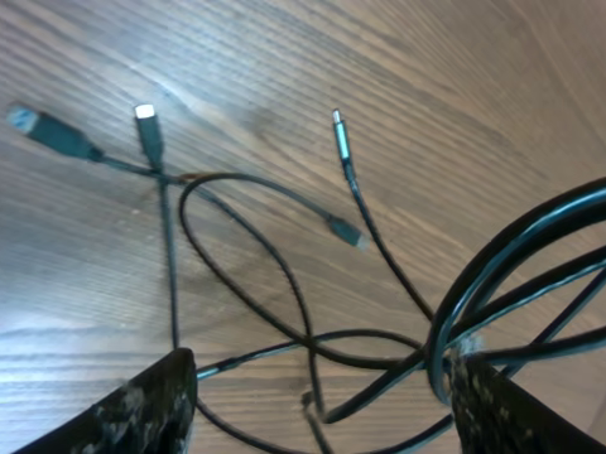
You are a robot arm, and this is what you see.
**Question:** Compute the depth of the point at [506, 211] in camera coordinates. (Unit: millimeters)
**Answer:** Maybe 449 mm.

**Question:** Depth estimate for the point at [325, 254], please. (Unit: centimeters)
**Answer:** About 35.1 cm from the camera.

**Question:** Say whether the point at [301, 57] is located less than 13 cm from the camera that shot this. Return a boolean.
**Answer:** false

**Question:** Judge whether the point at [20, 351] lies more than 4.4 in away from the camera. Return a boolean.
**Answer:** true

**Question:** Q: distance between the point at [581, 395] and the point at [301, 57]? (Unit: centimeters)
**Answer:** They're about 75.9 cm apart.

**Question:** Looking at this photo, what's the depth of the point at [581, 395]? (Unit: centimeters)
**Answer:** 68.8 cm from the camera.

